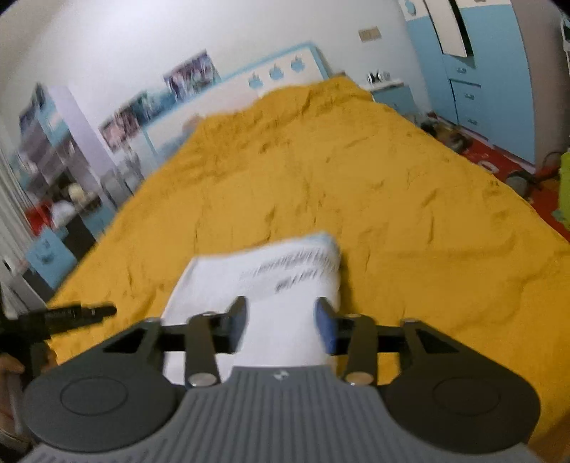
<question>Pixel [455, 129] — depth?</question>
<answer>Approximately 1.64 m.</answer>
<question>What distance is pixel [203, 110] from the camera at?</question>
<answer>Approximately 1.84 m.</answer>
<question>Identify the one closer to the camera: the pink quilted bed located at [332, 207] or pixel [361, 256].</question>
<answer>I can't tell, because I don't see any pink quilted bed.</answer>
